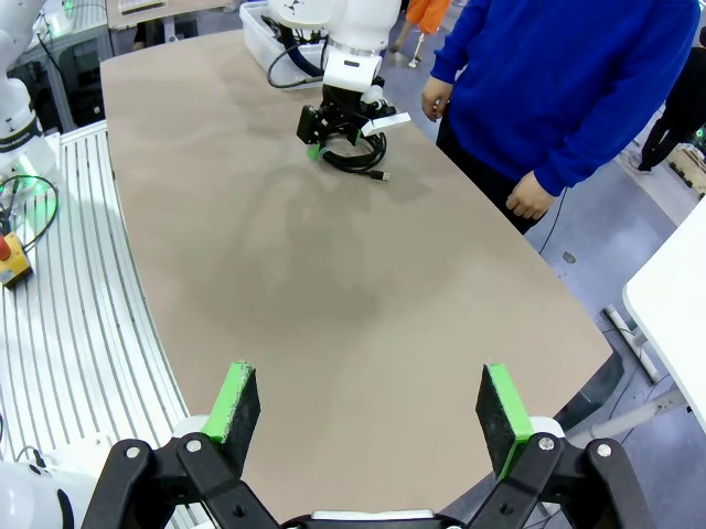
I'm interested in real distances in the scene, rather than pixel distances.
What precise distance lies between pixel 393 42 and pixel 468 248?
3368mm

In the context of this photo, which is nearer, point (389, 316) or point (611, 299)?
point (389, 316)

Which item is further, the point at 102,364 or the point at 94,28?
the point at 94,28

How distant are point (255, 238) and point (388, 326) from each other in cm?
23.0

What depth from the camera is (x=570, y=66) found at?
623 mm

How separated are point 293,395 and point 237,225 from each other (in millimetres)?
269

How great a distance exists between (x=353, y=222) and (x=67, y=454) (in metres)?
0.586

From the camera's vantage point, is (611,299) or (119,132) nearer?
(119,132)

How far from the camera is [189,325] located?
475mm

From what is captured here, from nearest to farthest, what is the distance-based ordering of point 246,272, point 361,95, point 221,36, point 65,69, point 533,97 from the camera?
1. point 246,272
2. point 361,95
3. point 533,97
4. point 221,36
5. point 65,69

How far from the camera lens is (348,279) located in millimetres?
555

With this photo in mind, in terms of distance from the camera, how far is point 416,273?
0.581 meters

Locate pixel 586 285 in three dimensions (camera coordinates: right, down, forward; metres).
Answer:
(1.219, 0.056, 1.864)

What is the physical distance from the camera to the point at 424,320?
1.774ft

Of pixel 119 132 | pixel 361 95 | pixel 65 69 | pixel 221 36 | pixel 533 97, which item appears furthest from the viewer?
pixel 65 69

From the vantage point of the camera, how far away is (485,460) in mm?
441

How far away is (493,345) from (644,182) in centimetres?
325.6

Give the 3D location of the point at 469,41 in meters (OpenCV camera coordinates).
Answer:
(0.285, -0.586, 0.851)

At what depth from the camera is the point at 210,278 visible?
1.700 feet

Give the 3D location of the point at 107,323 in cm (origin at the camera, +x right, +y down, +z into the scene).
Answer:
(-42.9, 8.3, 59.5)

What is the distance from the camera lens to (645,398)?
1520mm

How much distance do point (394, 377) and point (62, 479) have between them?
44.3 cm

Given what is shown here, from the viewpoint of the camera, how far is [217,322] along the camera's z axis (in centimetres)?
48.6
